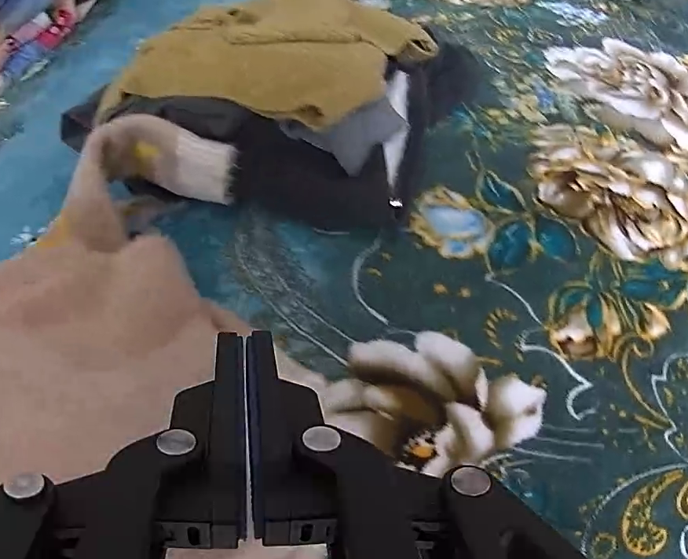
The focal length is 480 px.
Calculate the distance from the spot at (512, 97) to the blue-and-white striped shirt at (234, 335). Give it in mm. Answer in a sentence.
I'd need a view that shows the blue-and-white striped shirt, and this one doesn't.
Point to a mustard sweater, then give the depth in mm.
(276, 58), 403 millimetres
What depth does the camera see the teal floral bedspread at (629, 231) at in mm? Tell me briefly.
Around 376 millimetres.
